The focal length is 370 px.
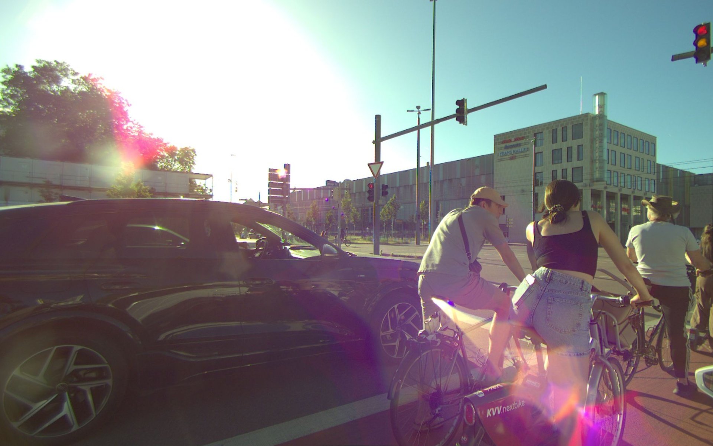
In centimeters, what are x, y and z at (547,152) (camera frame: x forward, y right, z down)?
(6510, 3352, -1255)

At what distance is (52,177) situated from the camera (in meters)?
38.8

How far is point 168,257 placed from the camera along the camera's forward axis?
110 inches

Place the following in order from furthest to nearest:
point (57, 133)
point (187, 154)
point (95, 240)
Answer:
1. point (187, 154)
2. point (57, 133)
3. point (95, 240)

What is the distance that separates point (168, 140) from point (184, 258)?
7370 cm

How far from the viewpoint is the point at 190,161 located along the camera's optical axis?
66400mm

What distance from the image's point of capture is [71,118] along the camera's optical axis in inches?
1744

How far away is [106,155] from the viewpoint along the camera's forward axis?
49561 mm

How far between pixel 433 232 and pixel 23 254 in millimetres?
2805

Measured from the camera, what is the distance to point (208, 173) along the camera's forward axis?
4889 centimetres

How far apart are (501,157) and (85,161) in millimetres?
66870

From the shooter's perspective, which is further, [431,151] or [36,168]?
[36,168]

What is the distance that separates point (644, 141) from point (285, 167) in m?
75.2

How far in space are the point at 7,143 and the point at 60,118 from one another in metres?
9.69

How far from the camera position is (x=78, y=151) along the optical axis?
46026 mm

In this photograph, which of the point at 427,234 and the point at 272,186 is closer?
the point at 427,234

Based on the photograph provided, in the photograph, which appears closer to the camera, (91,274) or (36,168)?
(91,274)

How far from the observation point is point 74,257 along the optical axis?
2585 millimetres

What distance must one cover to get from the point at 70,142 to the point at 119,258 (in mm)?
65317

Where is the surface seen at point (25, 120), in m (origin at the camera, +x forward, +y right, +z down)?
(43.90, -40.09, -12.14)

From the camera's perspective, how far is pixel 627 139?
68430 mm

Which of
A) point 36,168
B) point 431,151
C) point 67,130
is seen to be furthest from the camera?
point 67,130

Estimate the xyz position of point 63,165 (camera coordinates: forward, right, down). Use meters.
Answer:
(39.34, -31.82, -6.23)
